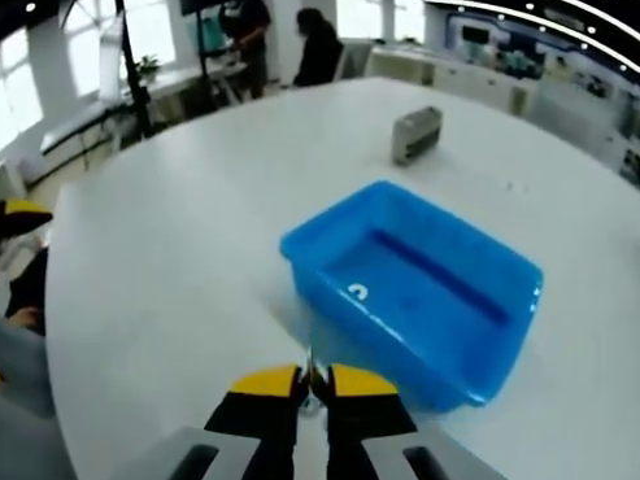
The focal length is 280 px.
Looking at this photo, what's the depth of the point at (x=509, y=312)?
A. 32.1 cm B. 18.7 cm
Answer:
B. 18.7 cm
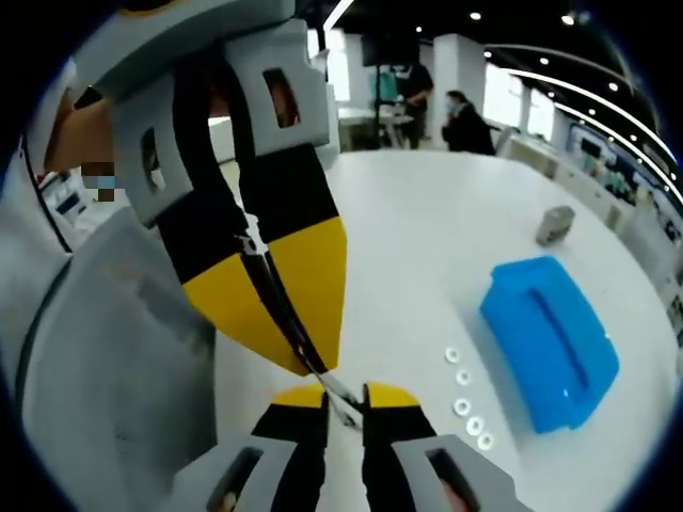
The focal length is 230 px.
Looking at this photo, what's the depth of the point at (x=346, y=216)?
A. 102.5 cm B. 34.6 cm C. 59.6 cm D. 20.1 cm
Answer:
B. 34.6 cm
